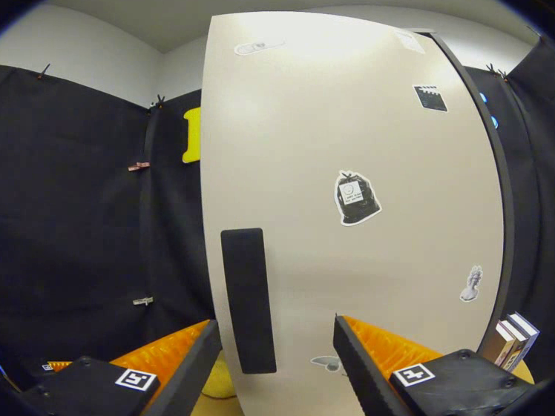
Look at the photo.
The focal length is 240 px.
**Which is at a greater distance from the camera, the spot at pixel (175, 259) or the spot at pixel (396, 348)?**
The spot at pixel (175, 259) sits farther back.

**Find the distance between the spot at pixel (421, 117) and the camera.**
It's roughly 20.8 centimetres from the lens.

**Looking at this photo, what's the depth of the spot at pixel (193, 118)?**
Roughly 85.0 centimetres from the viewpoint.

